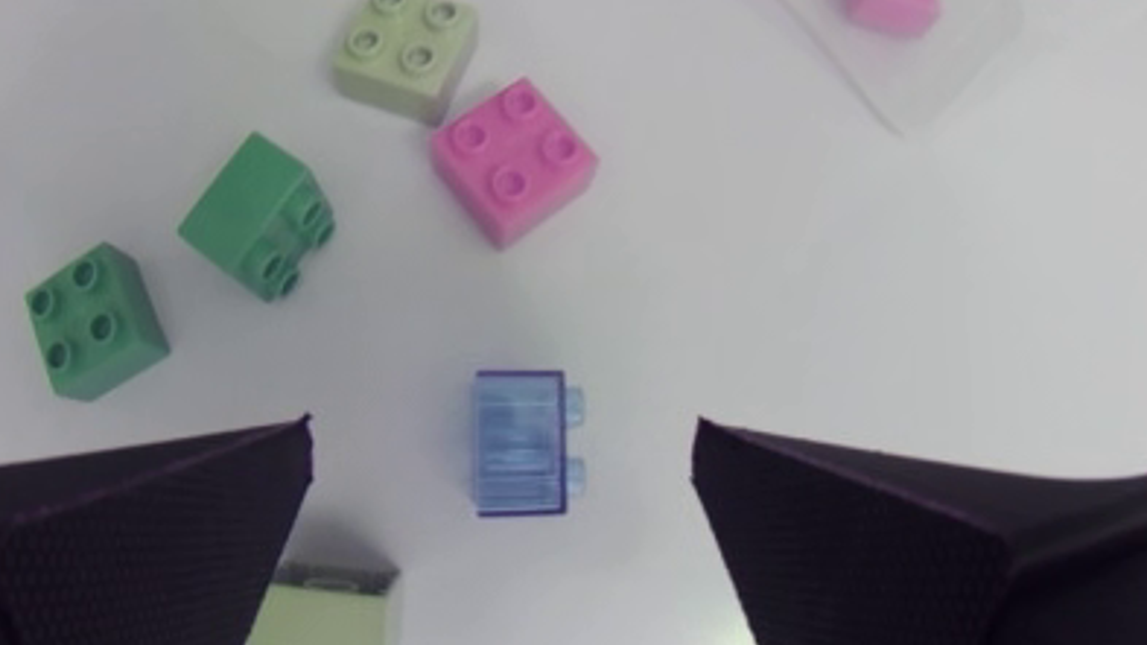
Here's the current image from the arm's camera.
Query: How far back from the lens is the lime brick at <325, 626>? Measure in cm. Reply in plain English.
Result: The lime brick at <325, 626> lies at roughly 12 cm from the camera.
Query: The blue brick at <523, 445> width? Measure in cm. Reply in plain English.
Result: The physical width of the blue brick at <523, 445> comes out to 2 cm.
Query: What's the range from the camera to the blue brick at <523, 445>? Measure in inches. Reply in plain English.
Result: The camera sees the blue brick at <523, 445> at a depth of 5 in.
